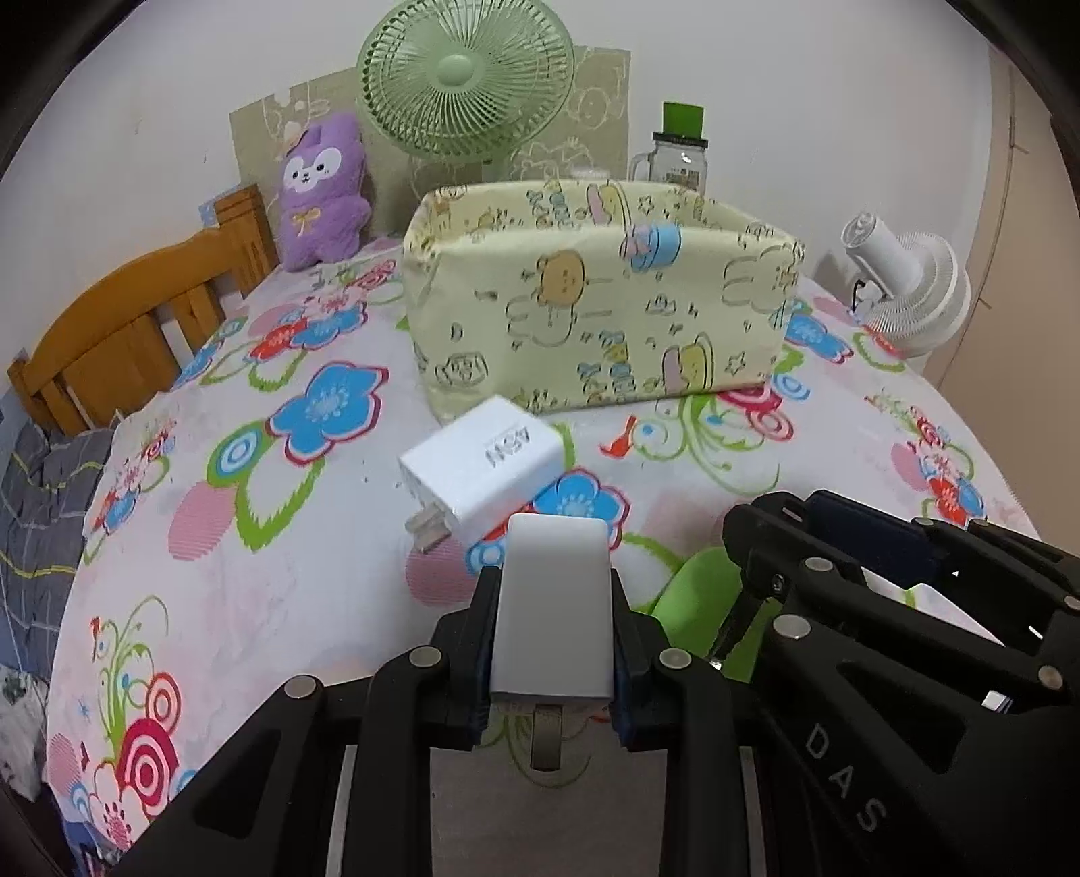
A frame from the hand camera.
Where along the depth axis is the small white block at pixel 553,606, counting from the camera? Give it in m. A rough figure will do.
About 0.09 metres from the camera.
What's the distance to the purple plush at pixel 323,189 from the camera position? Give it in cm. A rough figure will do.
Close to 38 centimetres.
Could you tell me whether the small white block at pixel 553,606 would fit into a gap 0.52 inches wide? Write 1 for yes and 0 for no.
0
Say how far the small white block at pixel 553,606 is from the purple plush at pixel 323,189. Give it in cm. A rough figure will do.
~56 centimetres
